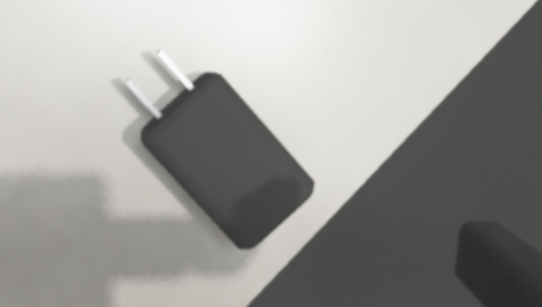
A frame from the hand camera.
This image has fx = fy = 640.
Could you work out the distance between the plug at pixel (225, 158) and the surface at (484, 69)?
0.099 m
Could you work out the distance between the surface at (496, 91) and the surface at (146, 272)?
0.133 m
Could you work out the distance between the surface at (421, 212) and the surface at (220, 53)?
0.089 m
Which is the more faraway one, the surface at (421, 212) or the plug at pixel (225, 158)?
The surface at (421, 212)
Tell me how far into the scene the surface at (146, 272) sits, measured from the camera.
0.211 m
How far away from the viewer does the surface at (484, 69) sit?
0.229 m
